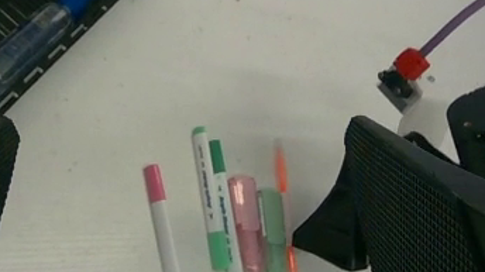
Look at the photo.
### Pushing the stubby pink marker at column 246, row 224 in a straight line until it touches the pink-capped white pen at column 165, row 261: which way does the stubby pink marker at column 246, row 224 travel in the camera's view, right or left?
left

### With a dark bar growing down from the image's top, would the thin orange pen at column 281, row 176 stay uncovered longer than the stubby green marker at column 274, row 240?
no

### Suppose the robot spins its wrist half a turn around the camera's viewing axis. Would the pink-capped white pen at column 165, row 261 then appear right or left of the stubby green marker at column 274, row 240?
right

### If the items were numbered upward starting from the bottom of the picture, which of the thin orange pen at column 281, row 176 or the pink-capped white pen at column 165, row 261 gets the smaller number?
the pink-capped white pen

